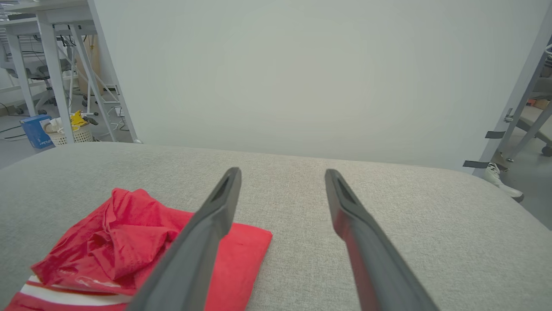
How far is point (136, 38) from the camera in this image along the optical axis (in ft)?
2.170

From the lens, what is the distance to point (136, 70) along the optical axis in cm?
71.4

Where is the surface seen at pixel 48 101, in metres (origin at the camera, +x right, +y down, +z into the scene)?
(-2.742, -0.650, 2.440)

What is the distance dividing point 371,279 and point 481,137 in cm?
73.1

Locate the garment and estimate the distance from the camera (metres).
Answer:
(129, 242), 0.197 metres

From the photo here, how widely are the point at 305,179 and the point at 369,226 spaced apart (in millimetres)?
310

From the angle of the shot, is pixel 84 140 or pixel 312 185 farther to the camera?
pixel 84 140

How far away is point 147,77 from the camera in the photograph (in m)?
0.717

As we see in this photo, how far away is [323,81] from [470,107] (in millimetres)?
381

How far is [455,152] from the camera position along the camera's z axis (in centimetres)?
58.8

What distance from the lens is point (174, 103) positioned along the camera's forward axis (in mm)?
737

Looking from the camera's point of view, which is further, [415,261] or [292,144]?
[292,144]

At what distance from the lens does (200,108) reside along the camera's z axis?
0.721 m

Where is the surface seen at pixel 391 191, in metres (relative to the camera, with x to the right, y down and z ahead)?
(0.196, 0.062, 0.351)

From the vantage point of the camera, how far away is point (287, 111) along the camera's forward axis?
0.648 meters

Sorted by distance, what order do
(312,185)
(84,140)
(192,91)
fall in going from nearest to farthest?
(312,185) → (192,91) → (84,140)

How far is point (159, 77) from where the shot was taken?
70.4cm

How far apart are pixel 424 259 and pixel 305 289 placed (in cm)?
14.5
